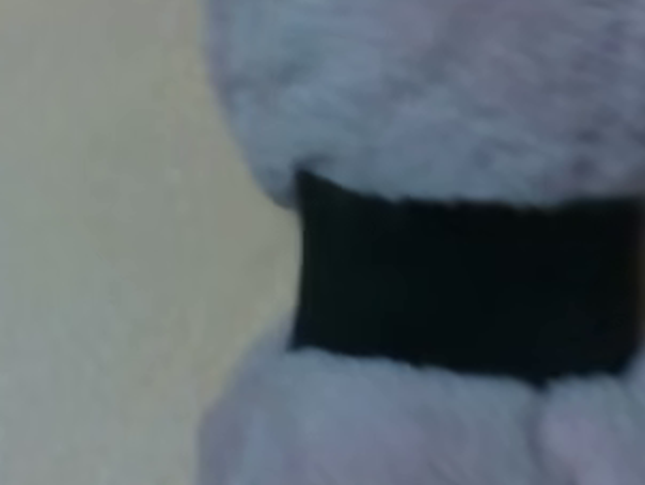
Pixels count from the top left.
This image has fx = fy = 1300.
Depth to the point at [92, 338], please. Answer in a sentence.
The distance from the camera to the point at [92, 338] is 0.258 m.
What's the as-the-crow-flies distance from the point at [92, 338] to the point at [351, 274]? Answer in a sentence.
As the crow flies, the point at [92, 338] to the point at [351, 274] is 0.092 m.
Which is nearest the camera out of the point at [18, 274] and the point at [498, 274]? Answer in a sentence.
Weighing the point at [18, 274] against the point at [498, 274] for camera distance, the nearer is the point at [498, 274].
what depth is the point at [453, 60] at
Answer in a sentence.
Along the camera's viewing axis, the point at [453, 60] is 0.165 m out.
What's the distance from my viewpoint to the point at [248, 471]? Answer in a sentence.
Measured from the camera, the point at [248, 471] is 0.178 m away.
Give me the direct distance from the point at [248, 471] to the point at [498, 274]. Answer in a sentence.
The point at [248, 471] and the point at [498, 274] sit about 0.043 m from each other.
Can you tell if the point at [545, 295] is more than 0.4 m away from the camera?
no
Distance of the point at [351, 274] from the lens? Answer in a sentence.
The distance between the lens and the point at [351, 274] is 0.181 m.
